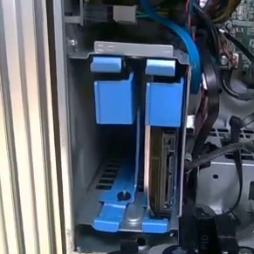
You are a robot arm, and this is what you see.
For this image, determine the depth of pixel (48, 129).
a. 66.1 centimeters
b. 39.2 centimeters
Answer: b. 39.2 centimeters
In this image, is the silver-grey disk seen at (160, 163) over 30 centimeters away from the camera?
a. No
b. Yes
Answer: a. No
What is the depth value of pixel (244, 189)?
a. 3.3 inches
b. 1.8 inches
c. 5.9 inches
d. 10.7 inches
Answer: d. 10.7 inches
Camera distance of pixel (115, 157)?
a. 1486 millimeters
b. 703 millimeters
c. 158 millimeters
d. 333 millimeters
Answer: d. 333 millimeters
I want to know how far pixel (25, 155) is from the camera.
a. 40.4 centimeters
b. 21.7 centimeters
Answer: a. 40.4 centimeters
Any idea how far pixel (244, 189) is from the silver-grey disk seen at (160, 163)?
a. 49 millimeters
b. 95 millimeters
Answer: b. 95 millimeters
